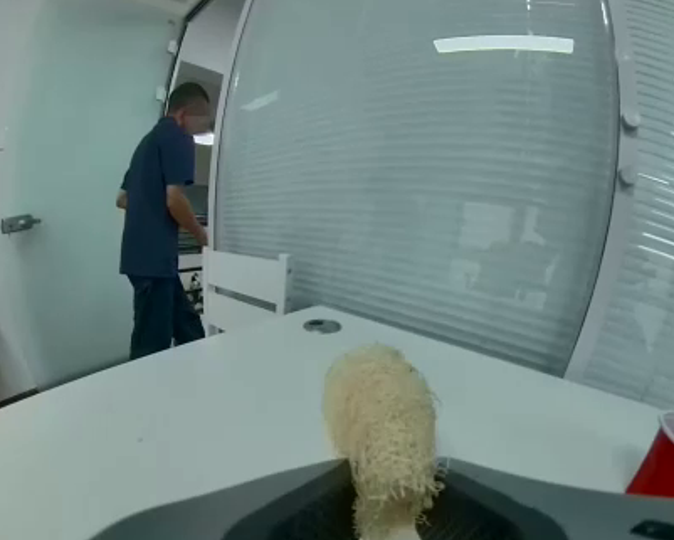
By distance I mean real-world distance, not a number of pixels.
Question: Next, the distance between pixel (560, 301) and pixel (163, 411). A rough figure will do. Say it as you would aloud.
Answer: fifty-five centimetres

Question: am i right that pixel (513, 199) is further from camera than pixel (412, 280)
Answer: no

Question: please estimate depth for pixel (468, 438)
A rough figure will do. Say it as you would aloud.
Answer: seventeen centimetres

